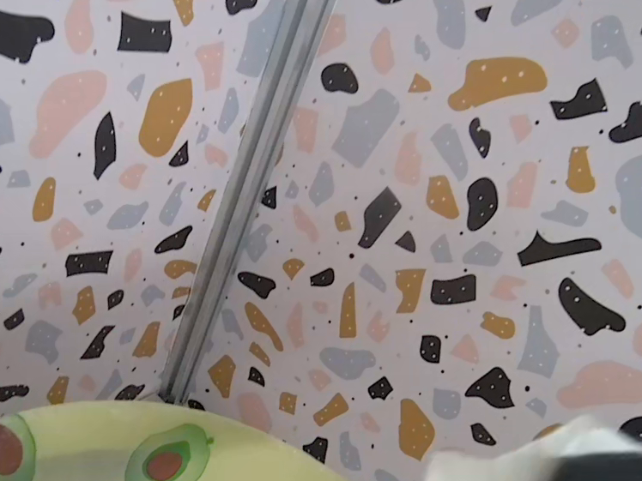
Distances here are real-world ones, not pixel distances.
straight-line distance pixel (x=24, y=202) to pixel (x=437, y=111) ... 34.9 centimetres
depth at pixel (x=24, y=202) ... 43.6 centimetres
closest to lens, pixel (x=457, y=74) or pixel (x=225, y=435) ... Pixel (x=225, y=435)
camera-to-pixel (x=49, y=20) distance ... 39.1 centimetres
depth at pixel (x=437, y=111) ... 54.2 centimetres
pixel (x=352, y=179) depth (from camera) ... 58.3 centimetres
pixel (x=402, y=412) distance to camera ... 58.1 centimetres
